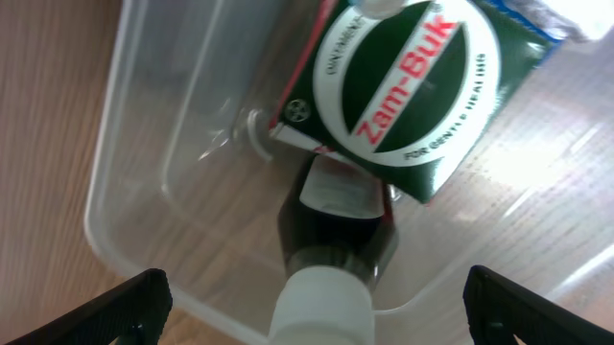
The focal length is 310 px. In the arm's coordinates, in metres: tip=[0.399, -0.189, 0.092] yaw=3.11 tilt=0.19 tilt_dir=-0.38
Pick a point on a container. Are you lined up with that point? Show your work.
Container: at (193, 178)
Where the gripper would land: (306, 283)
Error right in the image ≈ -0.096 m
Error up in the image ≈ -0.016 m (measured in the arm's xy plane; from this camera angle, the point appears above the landing spot)
Image right, in the arm's axes = (cos(yaw), sin(yaw)) = (cos(3.11), sin(3.11)) = (-1.000, 0.032)
Image up, in the arm's axes = (-sin(yaw), cos(yaw)) = (-0.032, -1.000)
Move = error right × image right + error up × image up = -0.096 × (-1.000, 0.032) + (-0.016) × (-0.032, -1.000) = (0.097, 0.013) m
Target = tip + move = (0.399, -0.189) + (0.097, 0.013) = (0.496, -0.176) m
Distance to move = √(0.097² + 0.013²) = 0.098 m
Lined up (within 0.02 m)? 0.098 ≥ 0.02, so no
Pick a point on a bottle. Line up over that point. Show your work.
Bottle: at (338, 233)
Where the gripper would land: (306, 283)
Error right in the image ≈ 0.007 m
Error up in the image ≈ 0.005 m
Image right, in the arm's axes = (cos(yaw), sin(yaw)) = (cos(3.11), sin(3.11)) = (-1.000, 0.032)
Image up, in the arm's axes = (-sin(yaw), cos(yaw)) = (-0.032, -1.000)
Move = error right × image right + error up × image up = 0.007 × (-1.000, 0.032) + 0.005 × (-0.032, -1.000) = (-0.007, -0.005) m
Target = tip + move = (0.399, -0.189) + (-0.007, -0.005) = (0.392, -0.194) m
Distance to move = √((-0.007)² + (-0.005)²) = 0.009 m
Lined up before moving (within 0.02 m)? 0.009 < 0.02, so yes
